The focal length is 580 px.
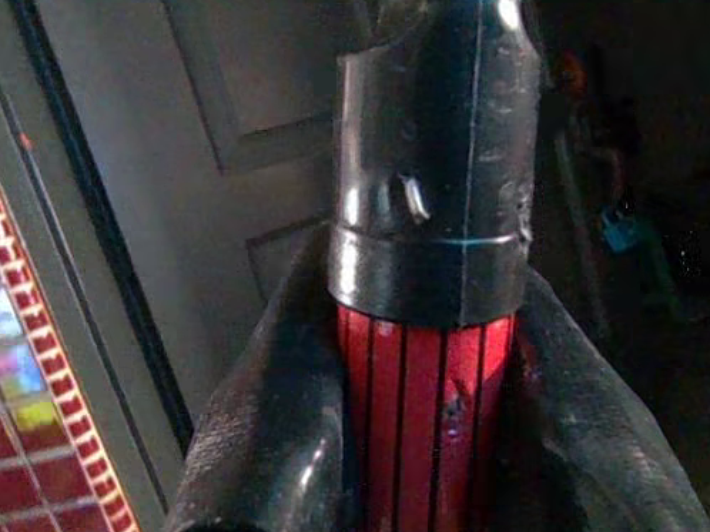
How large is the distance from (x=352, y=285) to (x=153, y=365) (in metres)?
0.616

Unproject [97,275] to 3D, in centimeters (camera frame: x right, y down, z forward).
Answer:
(-26.4, 1.0, 59.8)

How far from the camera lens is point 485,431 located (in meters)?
0.065

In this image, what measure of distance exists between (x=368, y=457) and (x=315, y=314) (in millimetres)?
18

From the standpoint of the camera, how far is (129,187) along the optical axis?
2.101 feet

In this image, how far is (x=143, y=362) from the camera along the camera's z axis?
2.042 ft

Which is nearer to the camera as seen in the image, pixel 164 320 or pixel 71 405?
pixel 71 405

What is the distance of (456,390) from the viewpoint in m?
0.062

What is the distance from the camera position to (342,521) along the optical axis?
61 millimetres

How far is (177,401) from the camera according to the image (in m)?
0.644

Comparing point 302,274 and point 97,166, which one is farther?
point 97,166

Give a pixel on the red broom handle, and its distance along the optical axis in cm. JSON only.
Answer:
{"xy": [422, 411], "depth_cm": 6.3}

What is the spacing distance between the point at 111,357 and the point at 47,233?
13.6 centimetres

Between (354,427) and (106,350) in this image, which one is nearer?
(354,427)

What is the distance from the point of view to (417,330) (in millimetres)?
61

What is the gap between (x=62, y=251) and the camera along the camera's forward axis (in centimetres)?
56.9

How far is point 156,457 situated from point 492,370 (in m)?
0.629

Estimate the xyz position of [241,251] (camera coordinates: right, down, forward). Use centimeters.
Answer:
(-13.9, -1.8, 71.6)
